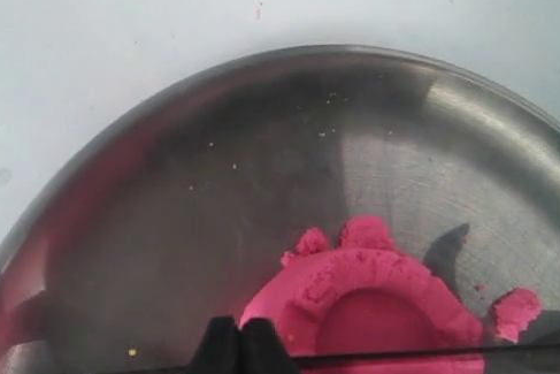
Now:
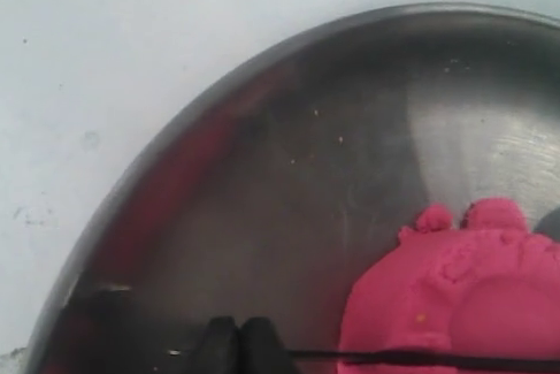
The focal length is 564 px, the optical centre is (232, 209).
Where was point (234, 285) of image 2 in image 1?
[137, 301]
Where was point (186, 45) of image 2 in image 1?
[92, 87]
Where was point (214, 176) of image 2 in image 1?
[118, 204]
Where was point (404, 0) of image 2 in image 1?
[292, 41]
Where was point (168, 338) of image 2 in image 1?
[74, 351]
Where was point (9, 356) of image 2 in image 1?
out of view
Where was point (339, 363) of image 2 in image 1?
hidden
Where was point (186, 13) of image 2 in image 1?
[92, 58]
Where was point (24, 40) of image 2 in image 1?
out of view
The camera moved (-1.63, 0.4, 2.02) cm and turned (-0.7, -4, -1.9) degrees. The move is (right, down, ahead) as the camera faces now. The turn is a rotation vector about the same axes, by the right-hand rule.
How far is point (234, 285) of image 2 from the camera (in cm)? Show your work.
In image 1: (137, 301)
Lens distortion: small
Without the rotation = (137, 301) rotated by (0.7, 4, 1.9) degrees = (174, 291)
Parallax in x = 174 − 234 = -60 px
Pixels from centre = 174 − 232 = -58 px
Depth = (focal length × move right − pixels from centre × move ahead) ÷ parallax = (564 × (-1.63) − (-58) × 2.02) ÷ (-60) = (-919.32 − (-117.16)) ÷ (-60) = -802.16 ÷ (-60) = 13.4 cm
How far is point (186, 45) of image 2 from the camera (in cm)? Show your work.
In image 1: (92, 87)
Lens distortion: small
Without the rotation = (92, 87) rotated by (0.7, 4, 1.9) degrees = (137, 78)
Parallax in x = 137 − 186 = -49 px
Pixels from centre = 137 − 232 = -95 px
Depth = (focal length × move right − pixels from centre × move ahead) ÷ parallax = (564 × (-1.63) − (-95) × 2.02) ÷ (-49) = (-919.32 − (-191.9)) ÷ (-49) = -727.42 ÷ (-49) = 14.8 cm
